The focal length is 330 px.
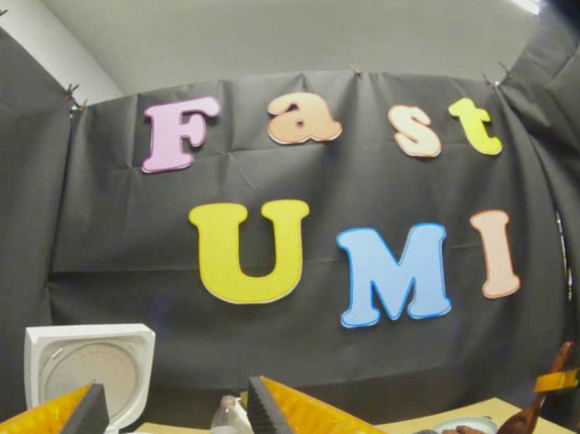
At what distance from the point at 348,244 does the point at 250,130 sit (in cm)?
54.3

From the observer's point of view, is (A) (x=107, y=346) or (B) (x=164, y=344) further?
(B) (x=164, y=344)

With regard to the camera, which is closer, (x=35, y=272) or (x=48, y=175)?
(x=35, y=272)

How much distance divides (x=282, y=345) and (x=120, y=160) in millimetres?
900

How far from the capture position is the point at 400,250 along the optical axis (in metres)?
0.965

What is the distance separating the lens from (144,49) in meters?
2.338

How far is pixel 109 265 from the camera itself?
2.858 feet

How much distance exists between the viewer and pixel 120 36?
209.8cm

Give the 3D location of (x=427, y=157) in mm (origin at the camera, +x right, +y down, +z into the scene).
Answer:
(519, -245, 1092)

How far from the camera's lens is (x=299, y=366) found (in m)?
0.829

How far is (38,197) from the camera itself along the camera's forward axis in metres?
0.854

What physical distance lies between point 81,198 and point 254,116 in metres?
0.718

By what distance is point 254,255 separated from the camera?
36.53 inches

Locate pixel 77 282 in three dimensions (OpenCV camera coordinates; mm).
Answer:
(-666, 236, 837)

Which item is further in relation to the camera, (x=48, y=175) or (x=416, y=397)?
(x=48, y=175)

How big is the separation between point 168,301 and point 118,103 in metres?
0.986

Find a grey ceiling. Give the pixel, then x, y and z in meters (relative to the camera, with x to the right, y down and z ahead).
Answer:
[255, 8], at (-0.073, -1.834, 2.025)

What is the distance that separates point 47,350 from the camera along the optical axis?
341 millimetres
